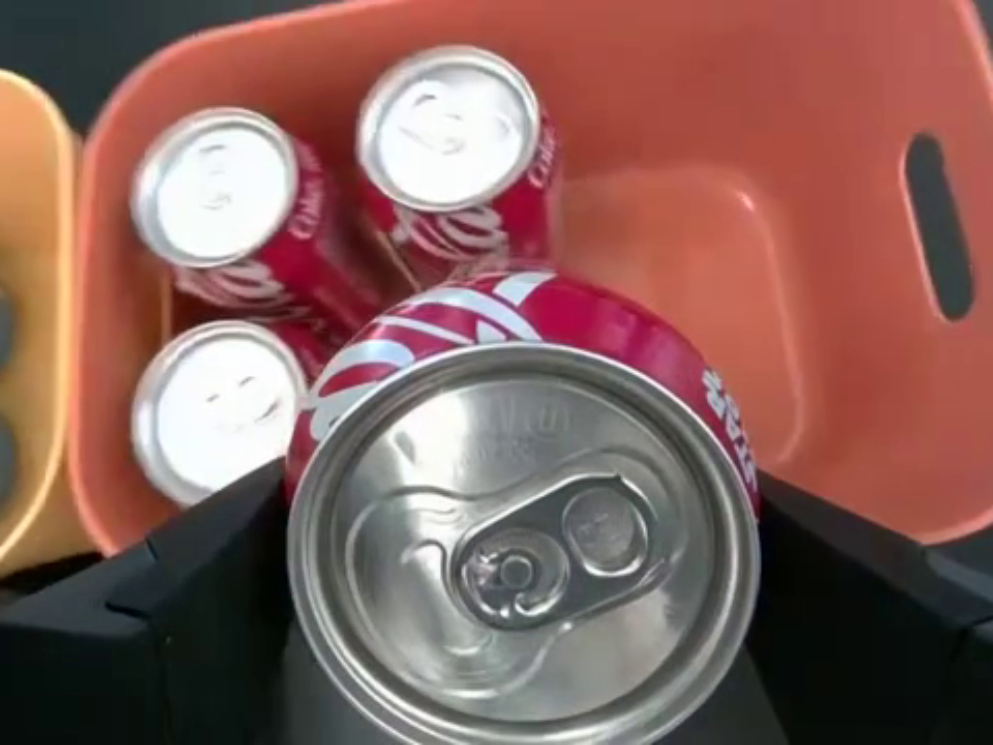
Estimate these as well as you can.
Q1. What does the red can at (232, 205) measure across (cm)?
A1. 5.9

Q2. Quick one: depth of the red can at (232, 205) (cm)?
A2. 20.8

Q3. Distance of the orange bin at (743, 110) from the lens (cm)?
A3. 26.1

